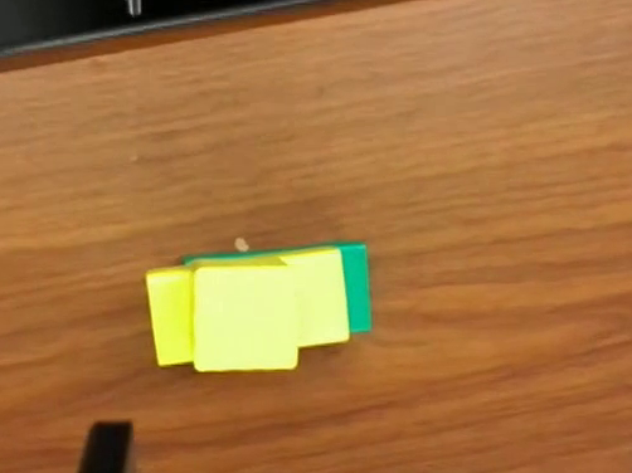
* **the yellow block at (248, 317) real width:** 3 cm
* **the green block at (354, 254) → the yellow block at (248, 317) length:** 5 cm
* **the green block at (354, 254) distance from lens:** 31 cm
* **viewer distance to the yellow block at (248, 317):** 28 cm
